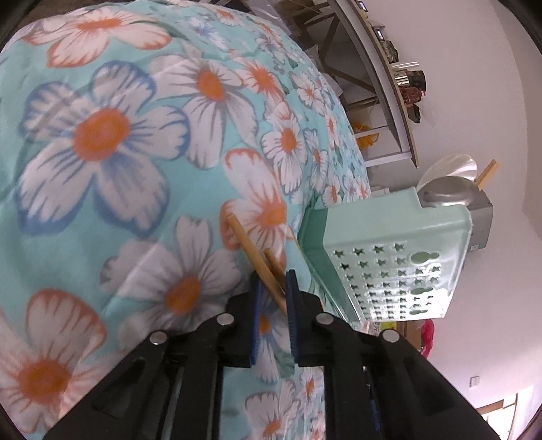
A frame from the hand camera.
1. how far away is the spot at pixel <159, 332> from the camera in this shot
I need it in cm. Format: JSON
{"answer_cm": 6.0}
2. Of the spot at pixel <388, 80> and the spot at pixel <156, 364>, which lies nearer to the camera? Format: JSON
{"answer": "spot at pixel <156, 364>"}
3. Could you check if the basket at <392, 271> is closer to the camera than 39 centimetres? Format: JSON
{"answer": true}
